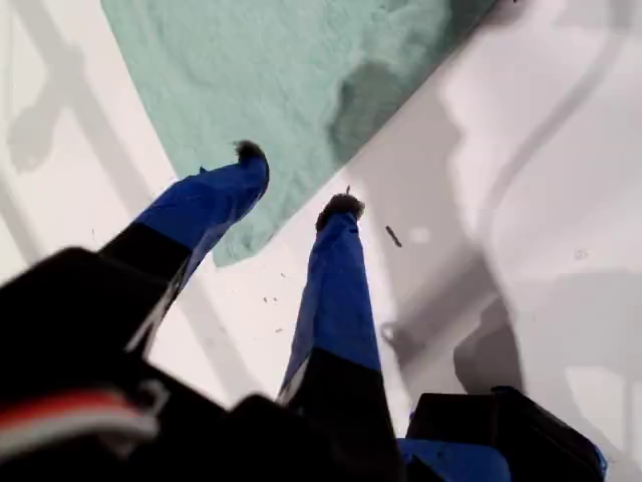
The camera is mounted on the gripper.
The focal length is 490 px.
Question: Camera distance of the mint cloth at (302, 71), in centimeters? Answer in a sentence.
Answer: Looking through the camera, the mint cloth at (302, 71) is about 30.6 cm away.

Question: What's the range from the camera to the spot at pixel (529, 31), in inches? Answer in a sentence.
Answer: From the lens, the spot at pixel (529, 31) is about 10.0 in away.

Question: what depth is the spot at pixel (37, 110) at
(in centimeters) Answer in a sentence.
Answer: The spot at pixel (37, 110) lies at roughly 40.8 cm from the camera.

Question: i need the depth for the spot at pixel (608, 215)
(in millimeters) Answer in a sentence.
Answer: The spot at pixel (608, 215) has a depth from the camera of 264 mm.

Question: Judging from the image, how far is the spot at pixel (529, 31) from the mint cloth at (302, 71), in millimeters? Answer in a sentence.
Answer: The actual distance between the spot at pixel (529, 31) and the mint cloth at (302, 71) is close to 129 mm.

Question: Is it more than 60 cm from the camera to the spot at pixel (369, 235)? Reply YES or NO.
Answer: NO

